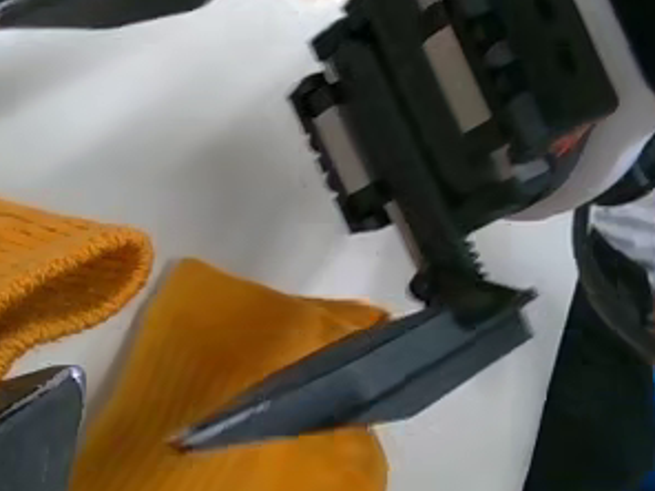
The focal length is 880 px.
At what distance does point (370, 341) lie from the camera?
0.492 feet

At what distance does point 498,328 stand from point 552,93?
0.045 m

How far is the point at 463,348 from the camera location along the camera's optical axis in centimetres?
15.7

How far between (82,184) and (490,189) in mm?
120

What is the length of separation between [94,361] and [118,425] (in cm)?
1.9

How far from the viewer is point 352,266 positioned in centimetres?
30.9

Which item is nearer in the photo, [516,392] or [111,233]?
[111,233]

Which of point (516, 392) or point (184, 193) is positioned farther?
point (516, 392)

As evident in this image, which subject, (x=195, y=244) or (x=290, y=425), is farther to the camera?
(x=195, y=244)

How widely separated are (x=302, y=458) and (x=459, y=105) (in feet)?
0.347

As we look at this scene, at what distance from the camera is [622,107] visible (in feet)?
0.528

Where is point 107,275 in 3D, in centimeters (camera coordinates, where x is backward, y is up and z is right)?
(-15.5, -0.5, -4.0)

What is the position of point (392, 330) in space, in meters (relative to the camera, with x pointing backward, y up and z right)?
(-0.153, -0.015, 0.011)

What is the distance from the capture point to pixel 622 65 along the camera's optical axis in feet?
0.518

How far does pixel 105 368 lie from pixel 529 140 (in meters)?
0.109

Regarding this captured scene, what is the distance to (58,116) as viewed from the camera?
0.805 feet

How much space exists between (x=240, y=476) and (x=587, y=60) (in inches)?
4.73

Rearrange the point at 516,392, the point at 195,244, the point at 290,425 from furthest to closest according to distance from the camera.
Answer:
1. the point at 516,392
2. the point at 195,244
3. the point at 290,425

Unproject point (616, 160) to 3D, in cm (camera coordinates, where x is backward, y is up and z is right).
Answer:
(-16.8, 1.6, 5.5)

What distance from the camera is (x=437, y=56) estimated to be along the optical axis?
17.1 cm

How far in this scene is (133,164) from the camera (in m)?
0.257

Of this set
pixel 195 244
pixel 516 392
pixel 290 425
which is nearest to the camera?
pixel 290 425

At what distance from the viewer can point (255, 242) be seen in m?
0.278
